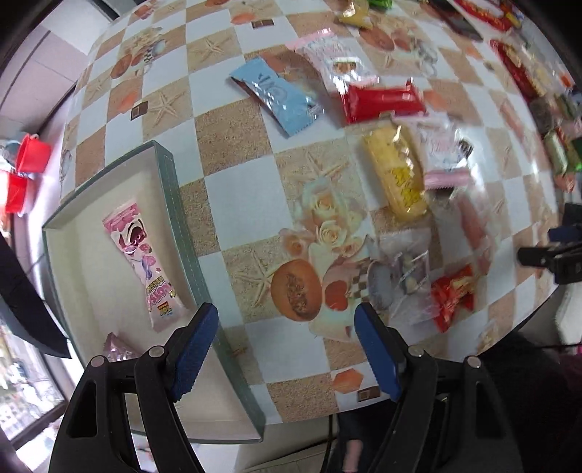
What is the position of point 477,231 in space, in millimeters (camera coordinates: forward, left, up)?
(167, -194, 17)

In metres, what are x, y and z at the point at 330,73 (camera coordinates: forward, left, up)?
(0.153, -0.039, 0.156)

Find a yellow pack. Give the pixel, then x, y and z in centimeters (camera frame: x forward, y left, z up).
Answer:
(398, 174), at (15.5, -8.8, 5.8)

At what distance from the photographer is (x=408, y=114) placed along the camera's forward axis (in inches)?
6.26

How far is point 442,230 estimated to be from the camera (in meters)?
0.17

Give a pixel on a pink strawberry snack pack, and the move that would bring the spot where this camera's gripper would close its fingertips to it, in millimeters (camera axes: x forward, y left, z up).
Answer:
(144, 262), offset (37, 125, 22)

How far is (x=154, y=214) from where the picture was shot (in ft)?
0.58

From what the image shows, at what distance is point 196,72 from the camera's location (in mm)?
170

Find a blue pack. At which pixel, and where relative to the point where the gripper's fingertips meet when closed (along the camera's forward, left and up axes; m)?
(280, 96), offset (0.032, 0.006, 0.166)

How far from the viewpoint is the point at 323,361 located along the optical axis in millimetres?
184

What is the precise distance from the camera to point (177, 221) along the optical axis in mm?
162

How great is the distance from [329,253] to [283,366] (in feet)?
0.37

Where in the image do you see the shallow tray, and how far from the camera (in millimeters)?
[181,226], 167 millimeters

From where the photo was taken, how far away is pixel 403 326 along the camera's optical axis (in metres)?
0.18

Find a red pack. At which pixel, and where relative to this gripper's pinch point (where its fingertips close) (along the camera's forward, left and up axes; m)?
[382, 103], offset (0.025, -0.085, 0.162)

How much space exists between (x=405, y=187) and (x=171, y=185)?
0.621 ft

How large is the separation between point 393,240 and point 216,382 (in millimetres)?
209

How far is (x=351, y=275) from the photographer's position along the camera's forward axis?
178 mm

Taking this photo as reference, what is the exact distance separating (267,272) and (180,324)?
94mm
